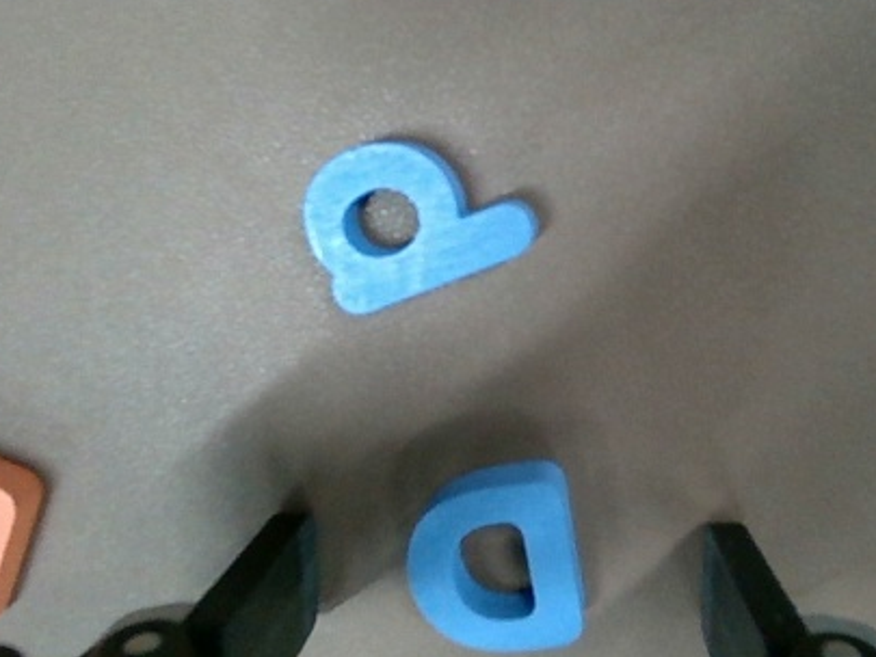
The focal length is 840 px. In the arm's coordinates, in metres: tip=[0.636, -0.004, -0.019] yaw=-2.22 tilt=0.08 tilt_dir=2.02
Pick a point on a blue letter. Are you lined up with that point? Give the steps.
Blue letter: pixel (509, 493)
Spot straight below the gripper: (510, 569)
Error right in the image: about 0.002 m
Error up in the image: about 0.027 m
Image right, in the arm's axes = (cos(yaw), sin(yaw)) = (cos(-2.22), sin(-2.22)) = (-0.605, -0.797)
Image up, in the arm's axes = (-sin(yaw), cos(yaw)) = (0.797, -0.605)
Move = error right * image right + error up * image up = 0.002 * (-0.605, -0.797) + 0.027 * (0.797, -0.605) = (0.020, -0.018) m
New position = tip + move = (0.636, -0.004) + (0.020, -0.018) = (0.656, -0.022) m
Length of the move = sqrt(0.020^2 + (-0.018)^2) = 0.027 m
Lined up (within 0.02 m)? 0.027 >= 0.02, so no
